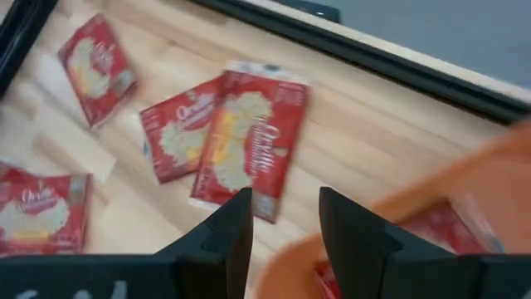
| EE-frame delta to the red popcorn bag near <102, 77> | 0.272 m left, 0.015 m up and 0.350 m forward. |
